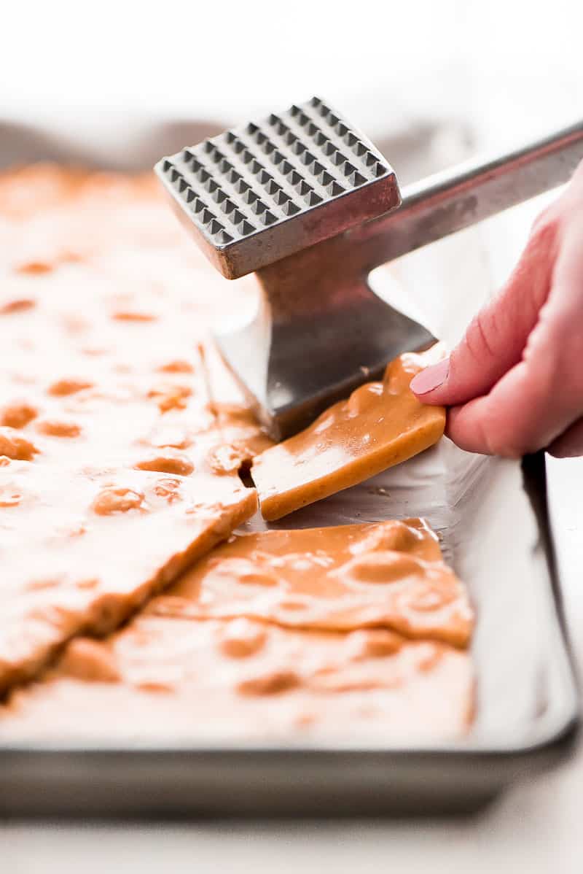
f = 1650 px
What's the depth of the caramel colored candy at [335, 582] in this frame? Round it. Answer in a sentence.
The caramel colored candy at [335, 582] sits 20in from the camera.
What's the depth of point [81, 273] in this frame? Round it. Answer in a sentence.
Point [81, 273] sits 27in from the camera.
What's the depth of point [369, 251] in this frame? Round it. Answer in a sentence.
Point [369, 251] sits 23in from the camera.
